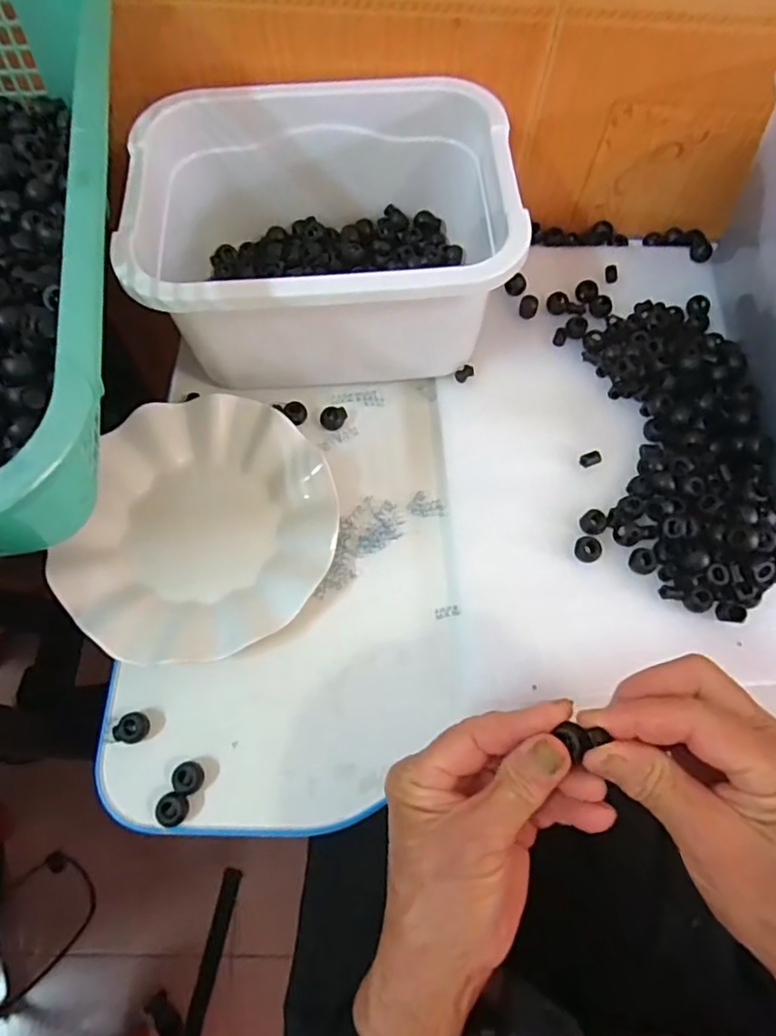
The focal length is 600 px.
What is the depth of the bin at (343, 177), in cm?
43.2
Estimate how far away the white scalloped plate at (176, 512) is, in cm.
40.0
